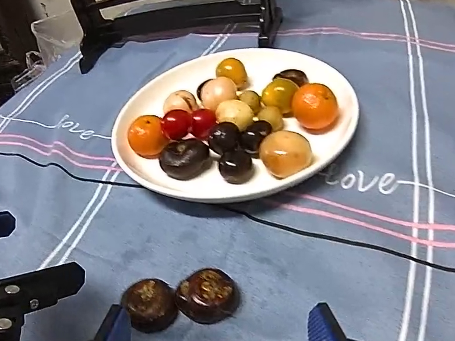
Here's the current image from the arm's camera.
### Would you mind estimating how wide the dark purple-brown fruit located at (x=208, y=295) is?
41mm

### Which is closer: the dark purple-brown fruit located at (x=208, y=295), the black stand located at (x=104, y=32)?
the dark purple-brown fruit

